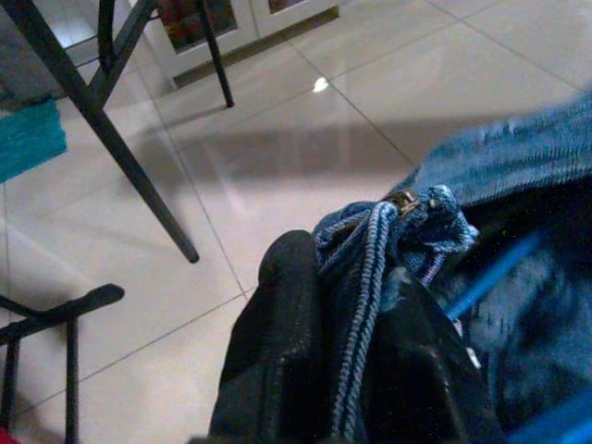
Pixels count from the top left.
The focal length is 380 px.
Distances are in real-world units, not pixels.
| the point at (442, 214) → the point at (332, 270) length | 2.8 cm |
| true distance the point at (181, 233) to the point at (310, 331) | 83.4 cm |
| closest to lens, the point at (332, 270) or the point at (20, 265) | The point at (332, 270) |
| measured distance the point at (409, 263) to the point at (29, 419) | 100.9 cm |
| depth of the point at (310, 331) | 5.8 cm |
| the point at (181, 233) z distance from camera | 84.9 cm |
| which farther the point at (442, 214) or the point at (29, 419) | The point at (29, 419) |
